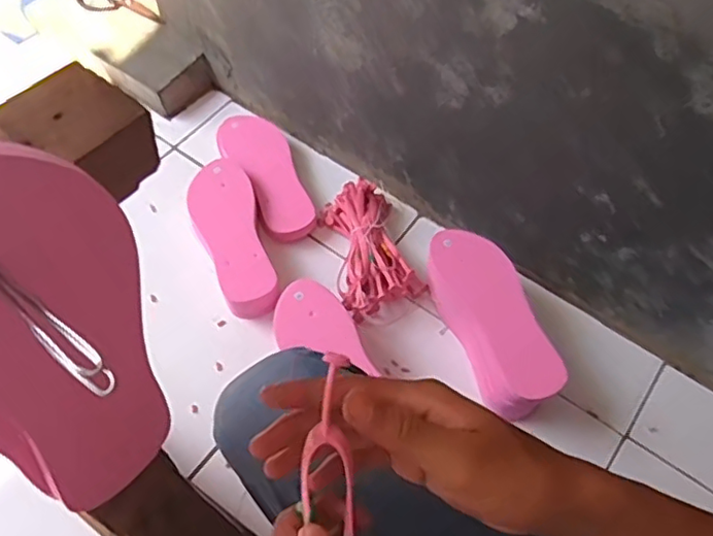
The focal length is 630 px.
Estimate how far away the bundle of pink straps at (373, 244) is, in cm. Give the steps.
Edge pixels: (348, 182), (400, 299)
True size ≈ 18.4 cm
Size in the image = √((400 - 348)² + (299 - 182)²) = 128 px
Depth = focal length × true size / size in the image = 630 × 18.4 / 128 = 90.6 cm
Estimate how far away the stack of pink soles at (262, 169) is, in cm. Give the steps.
Edge pixels: (231, 116), (304, 236)
True size ≈ 21.8 cm
Size in the image = √((304 - 231)² + (236 - 116)²) = 140 px
Depth = focal length × true size / size in the image = 630 × 21.8 / 140 = 98.1 cm
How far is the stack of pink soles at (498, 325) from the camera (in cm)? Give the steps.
Edge pixels: (442, 229), (532, 411)
True size ≈ 26.6 cm
Size in the image = √((532 - 442)² + (411 - 229)²) = 203 px
Depth = focal length × true size / size in the image = 630 × 26.6 / 203 = 82.6 cm
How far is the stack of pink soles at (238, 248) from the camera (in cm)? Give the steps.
Edge pixels: (210, 162), (253, 318)
True size ≈ 23.5 cm
Size in the image = √((253 - 210)² + (318 - 162)²) = 162 px
Depth = focal length × true size / size in the image = 630 × 23.5 / 162 = 91.4 cm
